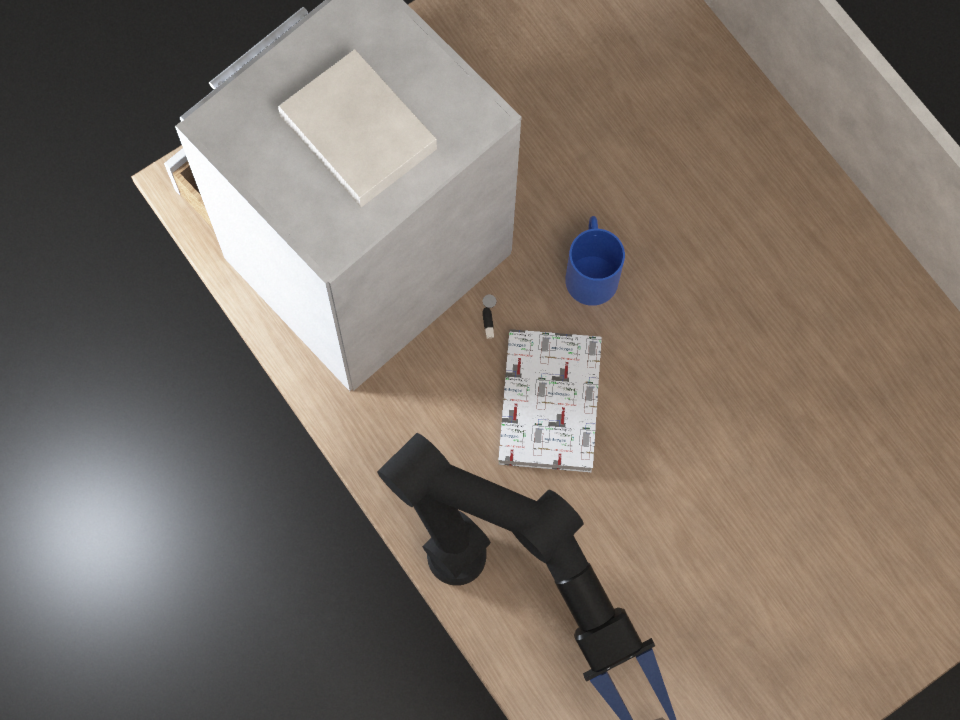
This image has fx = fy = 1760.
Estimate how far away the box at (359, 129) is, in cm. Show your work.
Actual size ~ 16.9 cm
Opposite edges: (315, 79), (400, 175)
Size in the image = sqrt((400 - 315)**2 + (175 - 79)**2) = 128 px
Distance from the camera = focal length * actual size / size in the image = 1760 * 16.9 / 128 = 232.4 cm
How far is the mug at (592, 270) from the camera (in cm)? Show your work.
Actual size ~ 12.0 cm
Opposite edges: (584, 304), (603, 229)
Size in the image = sqrt((603 - 584)**2 + (304 - 229)**2) = 77 px
Distance from the camera = focal length * actual size / size in the image = 1760 * 12.0 / 77 = 274.3 cm
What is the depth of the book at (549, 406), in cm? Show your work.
Actual size ~ 20.8 cm
Opposite edges: (545, 468), (556, 333)
Size in the image = sqrt((556 - 545)**2 + (468 - 333)**2) = 135 px
Distance from the camera = focal length * actual size / size in the image = 1760 * 20.8 / 135 = 271.2 cm
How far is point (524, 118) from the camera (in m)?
2.783
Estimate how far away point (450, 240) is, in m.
2.425
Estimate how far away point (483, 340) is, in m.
2.675
